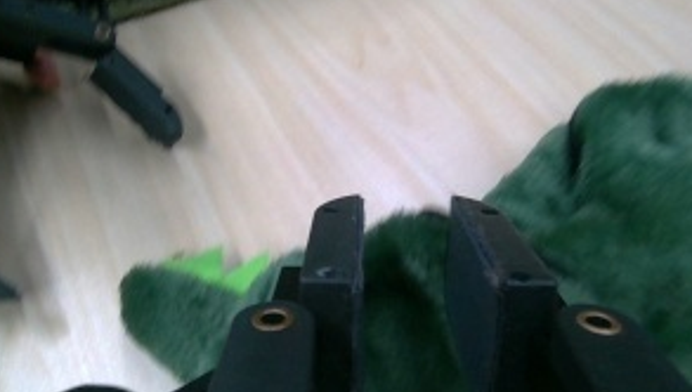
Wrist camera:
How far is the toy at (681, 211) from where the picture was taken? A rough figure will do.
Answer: 13cm.
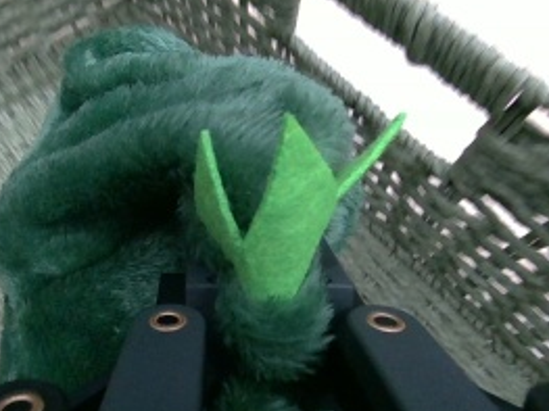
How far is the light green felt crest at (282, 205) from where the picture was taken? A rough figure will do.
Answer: 8cm.
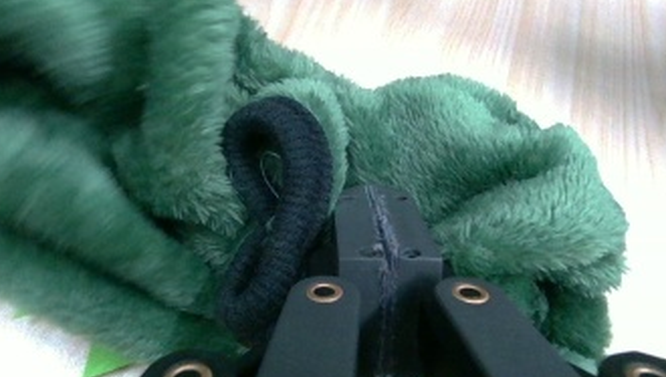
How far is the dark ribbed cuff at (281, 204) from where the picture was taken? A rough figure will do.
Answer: 9cm.
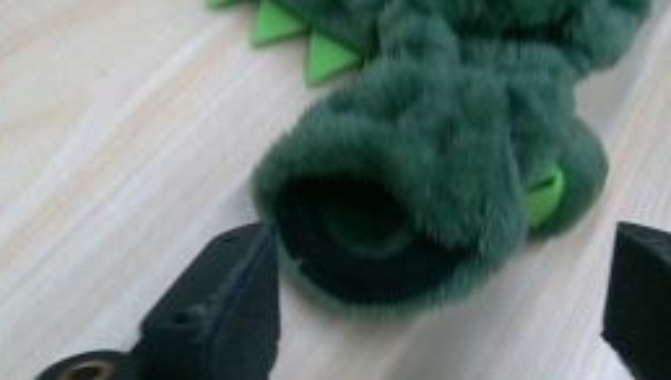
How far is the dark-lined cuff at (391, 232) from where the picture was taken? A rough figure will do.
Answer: 13cm.
